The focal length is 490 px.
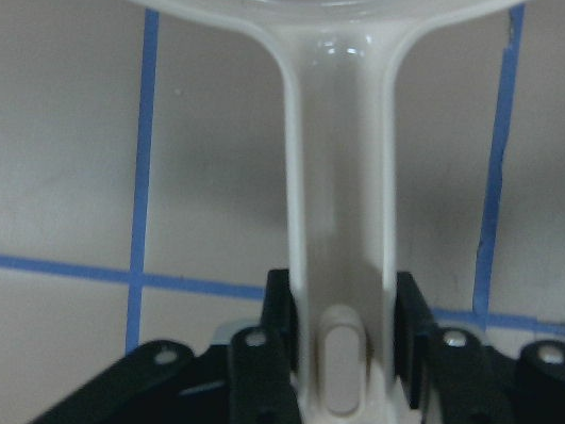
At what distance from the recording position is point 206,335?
35.9 centimetres

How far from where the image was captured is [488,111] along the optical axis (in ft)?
1.066

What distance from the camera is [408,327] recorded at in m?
0.123

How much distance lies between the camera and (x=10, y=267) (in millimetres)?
376

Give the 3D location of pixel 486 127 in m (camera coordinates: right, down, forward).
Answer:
(0.138, -0.057, 0.326)

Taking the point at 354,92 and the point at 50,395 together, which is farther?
the point at 50,395

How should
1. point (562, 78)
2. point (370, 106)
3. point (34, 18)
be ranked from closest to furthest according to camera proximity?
point (370, 106), point (562, 78), point (34, 18)

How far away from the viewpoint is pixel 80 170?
0.367m

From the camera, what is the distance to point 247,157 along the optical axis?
0.350 metres

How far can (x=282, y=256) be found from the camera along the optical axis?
1.149ft

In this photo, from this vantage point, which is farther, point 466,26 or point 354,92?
point 466,26

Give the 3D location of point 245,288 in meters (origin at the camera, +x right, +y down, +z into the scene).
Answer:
(-0.026, 0.054, 0.354)

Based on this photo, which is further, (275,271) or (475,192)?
(475,192)

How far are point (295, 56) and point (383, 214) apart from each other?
0.053 meters

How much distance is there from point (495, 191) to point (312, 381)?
23.4cm

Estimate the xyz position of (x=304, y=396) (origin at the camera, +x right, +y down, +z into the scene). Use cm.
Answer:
(0.7, 5.4, 14.6)

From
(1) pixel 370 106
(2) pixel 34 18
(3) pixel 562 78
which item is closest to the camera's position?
(1) pixel 370 106

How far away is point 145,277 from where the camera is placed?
14.33 inches

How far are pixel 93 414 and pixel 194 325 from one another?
0.277 m

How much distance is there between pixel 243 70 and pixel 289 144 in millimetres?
221

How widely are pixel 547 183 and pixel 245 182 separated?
0.675ft

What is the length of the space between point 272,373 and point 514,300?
283 millimetres

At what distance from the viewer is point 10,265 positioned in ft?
1.234
